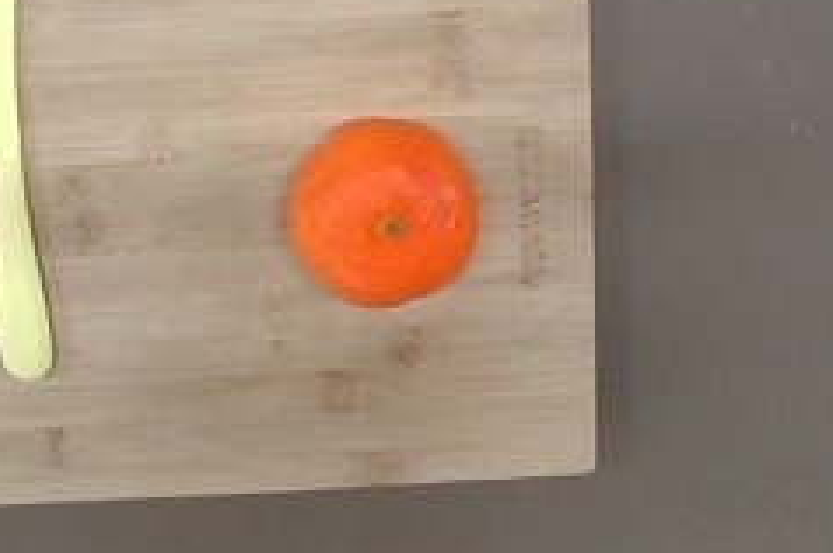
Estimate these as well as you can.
Do you think the orange at 379,194 is narrow enough for the gripper fingers if they open to 30 millimeters? Write 1 for yes and 0 for no.
0

The orange at 379,194 stays where it is. Does the cutting board at 187,64 need to move up or down in the image to get there?
Down

Given that the orange at 379,194 won't move, must the cutting board at 187,64 go left or right to reach it?
Right

